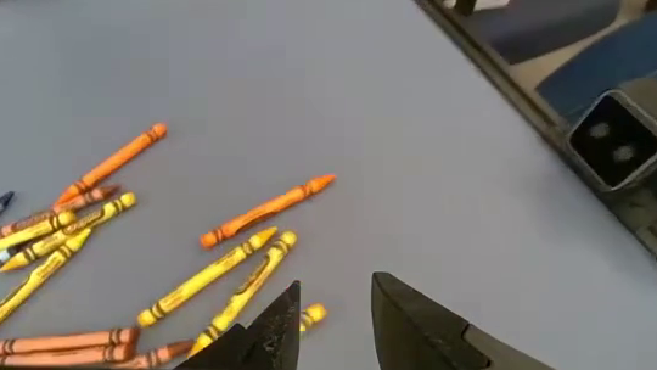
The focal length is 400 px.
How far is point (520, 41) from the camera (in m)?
0.85
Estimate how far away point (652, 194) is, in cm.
21.2
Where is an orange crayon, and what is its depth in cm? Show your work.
Pixel: (314, 186)
Edge pixels: (201, 243), (334, 175)
Span in the image = sqrt((334 - 201)**2 + (243 - 175)**2) = 149 px
True span ~ 9.3 cm
Depth = focal length * true span / span in the image = 400 * 9.3 / 149 = 25.0 cm
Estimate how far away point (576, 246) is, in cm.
21.6
